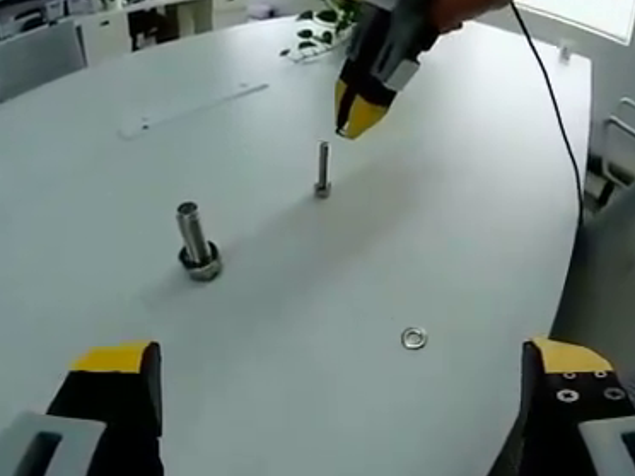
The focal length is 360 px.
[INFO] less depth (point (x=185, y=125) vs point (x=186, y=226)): point (x=186, y=226)
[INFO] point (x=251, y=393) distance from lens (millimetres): 223
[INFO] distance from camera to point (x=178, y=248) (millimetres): 320
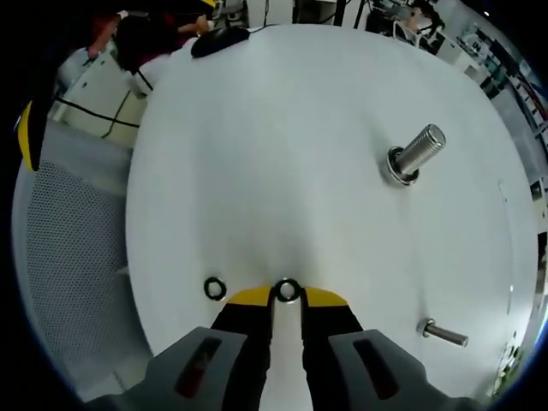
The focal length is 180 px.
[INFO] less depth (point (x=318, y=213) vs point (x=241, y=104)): point (x=318, y=213)
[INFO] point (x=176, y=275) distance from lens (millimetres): 125
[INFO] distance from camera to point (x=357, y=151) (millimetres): 149
